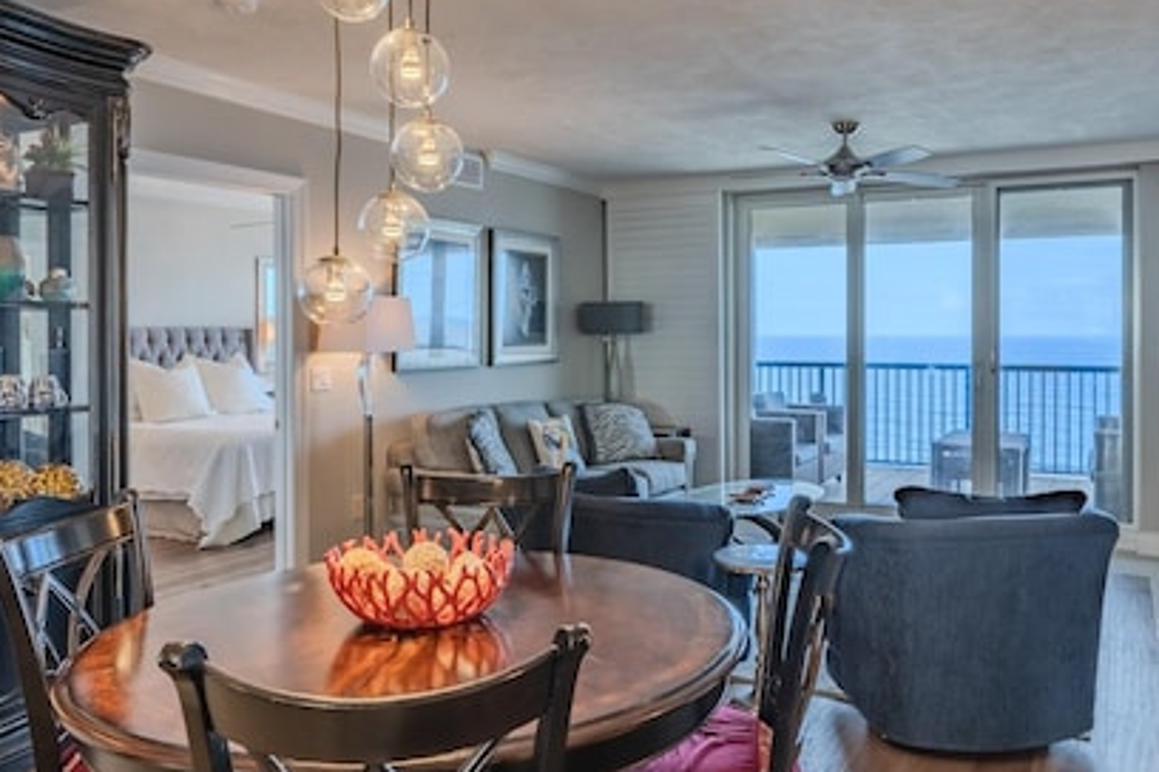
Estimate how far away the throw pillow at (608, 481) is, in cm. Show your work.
Opposite edges: (574, 482), (641, 482)
Actual size ≈ 26.3 cm
Apparent size = 641 − 574 = 67 px
Focal length ≈ 980 px
Distance = focal length × actual size / apparent size = 980 × 26.3 / 67 = 384.7 cm
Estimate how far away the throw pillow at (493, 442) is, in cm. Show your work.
Opposite edges: (475, 411), (502, 475)
Actual size ≈ 38.9 cm
Apparent size = √((502 − 475)² + (475 − 411)²) = 69 px
Distance = focal length × actual size / apparent size = 980 × 38.9 / 69 = 552.5 cm
